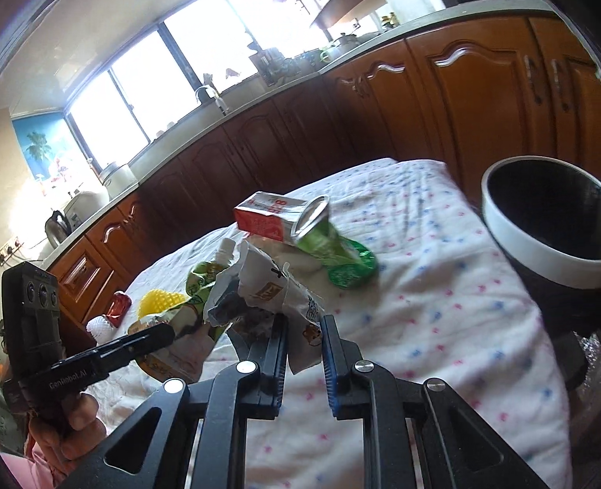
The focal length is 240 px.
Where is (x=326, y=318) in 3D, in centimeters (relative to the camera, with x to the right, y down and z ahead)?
(1.3, 3.6, 11.1)

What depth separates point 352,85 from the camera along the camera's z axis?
102.1 centimetres

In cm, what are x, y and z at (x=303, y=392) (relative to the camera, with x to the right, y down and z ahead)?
(0.2, 11.6, 16.4)

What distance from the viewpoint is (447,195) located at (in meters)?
0.258

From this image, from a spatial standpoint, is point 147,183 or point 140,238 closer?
point 140,238

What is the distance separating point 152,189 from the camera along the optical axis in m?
1.408

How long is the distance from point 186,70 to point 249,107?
1.063 metres

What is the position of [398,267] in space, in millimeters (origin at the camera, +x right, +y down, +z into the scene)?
(94, 21, 216)

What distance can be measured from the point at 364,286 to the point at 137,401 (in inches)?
13.18

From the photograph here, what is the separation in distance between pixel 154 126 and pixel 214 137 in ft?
3.387

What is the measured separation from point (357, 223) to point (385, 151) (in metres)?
1.066

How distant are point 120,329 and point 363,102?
4.436ft

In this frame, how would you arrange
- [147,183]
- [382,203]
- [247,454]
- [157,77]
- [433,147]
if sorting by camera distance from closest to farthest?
[247,454]
[382,203]
[433,147]
[147,183]
[157,77]

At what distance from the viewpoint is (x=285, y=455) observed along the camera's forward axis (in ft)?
0.401

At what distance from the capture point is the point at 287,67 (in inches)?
58.74

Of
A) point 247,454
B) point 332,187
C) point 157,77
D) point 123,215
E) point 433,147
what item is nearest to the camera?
point 247,454

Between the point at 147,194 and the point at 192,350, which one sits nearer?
the point at 192,350

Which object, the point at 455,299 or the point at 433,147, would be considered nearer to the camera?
the point at 455,299

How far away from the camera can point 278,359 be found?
0.082 meters

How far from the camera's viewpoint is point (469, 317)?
14.2cm

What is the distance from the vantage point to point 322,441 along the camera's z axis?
0.405 feet

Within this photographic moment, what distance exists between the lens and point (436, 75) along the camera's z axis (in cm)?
50.7

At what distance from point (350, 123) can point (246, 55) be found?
115.3 centimetres
